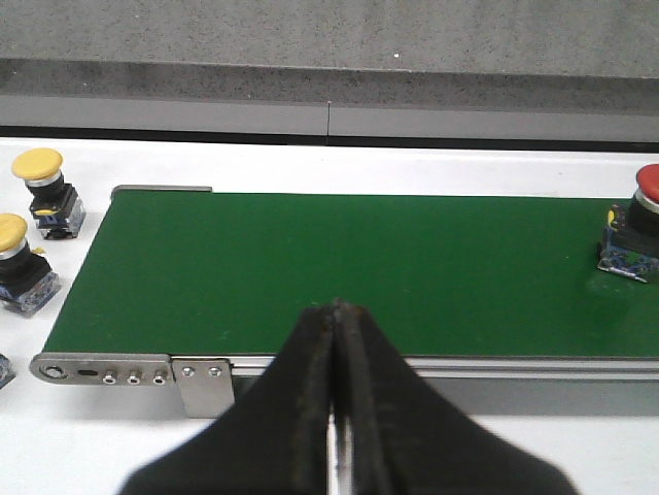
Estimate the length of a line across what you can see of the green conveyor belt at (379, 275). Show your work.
Actual span ≈ 37.6 cm
Opposite edges: (81, 271), (632, 280)
Span in pixels = √((632 - 81)² + (280 - 271)²) = 551 px
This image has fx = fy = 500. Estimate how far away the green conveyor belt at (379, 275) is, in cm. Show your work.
Depth = focal length × actual span / span in pixels = 500 × 37.6 / 551 = 34.1 cm
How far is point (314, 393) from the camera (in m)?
0.08
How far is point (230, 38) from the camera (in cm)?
54.7
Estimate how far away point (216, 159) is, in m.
0.55
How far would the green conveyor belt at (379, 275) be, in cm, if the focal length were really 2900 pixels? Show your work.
Depth = focal length × actual span / span in pixels = 2900 × 37.6 / 551 = 197.9 cm
